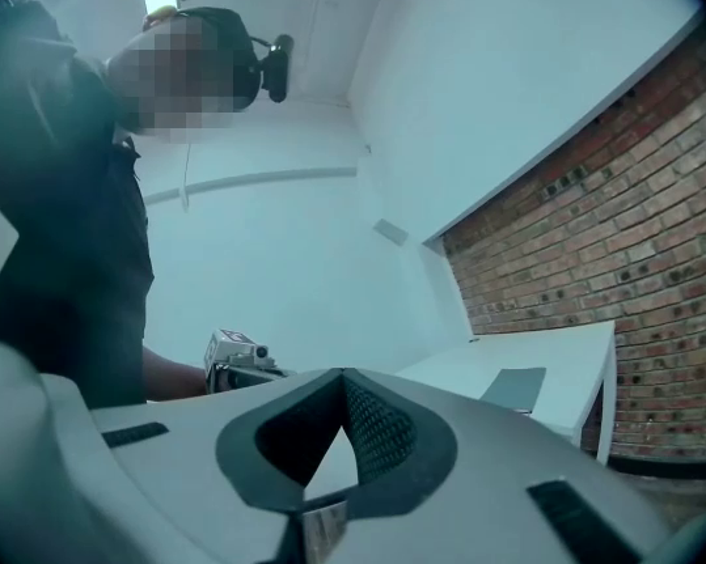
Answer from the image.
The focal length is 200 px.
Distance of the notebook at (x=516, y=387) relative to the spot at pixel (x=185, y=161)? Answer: 230.6 cm
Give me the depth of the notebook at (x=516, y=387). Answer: 44.2 cm
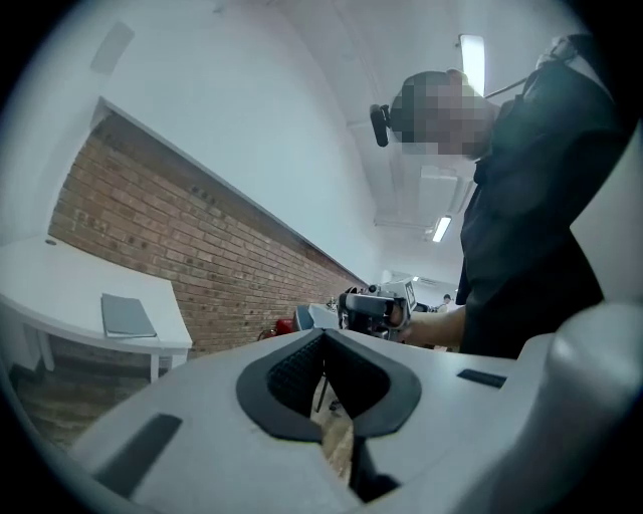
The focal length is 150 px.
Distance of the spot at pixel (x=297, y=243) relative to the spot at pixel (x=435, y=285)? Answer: 477.7 cm
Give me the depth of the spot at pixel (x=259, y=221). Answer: 116.5 cm
